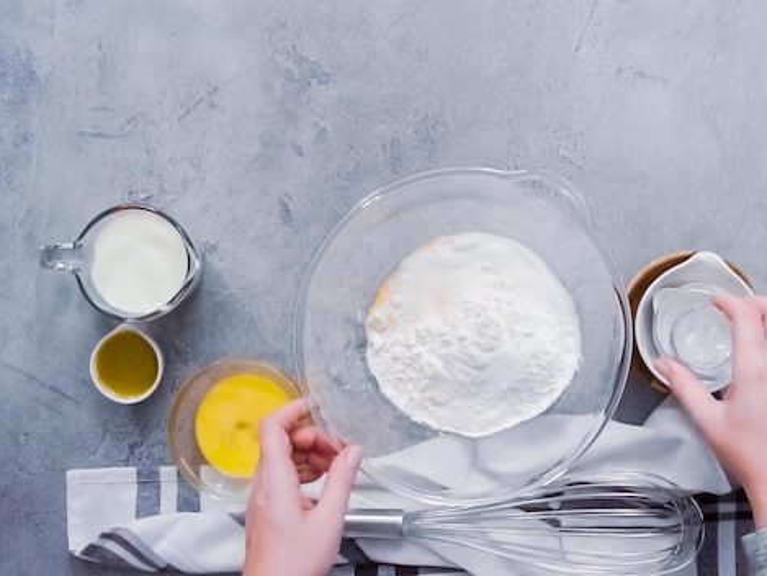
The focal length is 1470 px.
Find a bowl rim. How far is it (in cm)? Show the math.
Pixel: (473, 174)
Edge pixels: (296, 367), (623, 282)
Apparent size = sqrt((623 - 296)^2 + (367 - 282)^2) = 338 px
Actual size ≈ 24.7 cm
Distance = focal length * actual size / apparent size = 1470 * 24.7 / 338 = 107.4 cm
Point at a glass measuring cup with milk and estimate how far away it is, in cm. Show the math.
Pixel: (130, 262)
Edge pixels: (41, 251), (200, 270)
Apparent size = sqrt((200 - 41)^2 + (270 - 251)^2) = 160 px
Actual size ≈ 12.2 cm
Distance = focal length * actual size / apparent size = 1470 * 12.2 / 160 = 112.1 cm
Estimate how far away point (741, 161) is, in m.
1.168
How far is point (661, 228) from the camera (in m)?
1.164
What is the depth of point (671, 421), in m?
1.122
